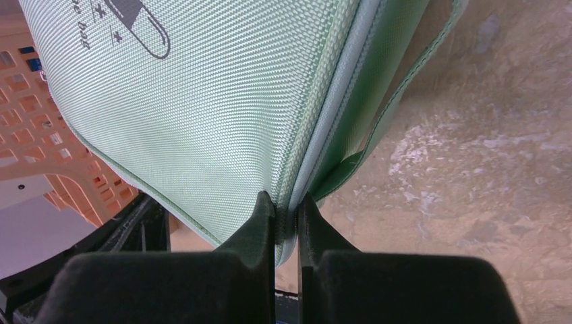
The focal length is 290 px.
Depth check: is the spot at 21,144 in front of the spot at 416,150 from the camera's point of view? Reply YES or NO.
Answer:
NO
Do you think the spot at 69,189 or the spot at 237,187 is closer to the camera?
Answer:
the spot at 237,187
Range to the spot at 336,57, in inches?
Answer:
3.5 in
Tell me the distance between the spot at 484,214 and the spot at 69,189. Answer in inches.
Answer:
19.1 in
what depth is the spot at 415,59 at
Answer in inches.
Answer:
5.9 in
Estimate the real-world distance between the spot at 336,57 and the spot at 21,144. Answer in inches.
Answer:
13.6 in
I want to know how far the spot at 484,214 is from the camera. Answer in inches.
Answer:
6.7 in
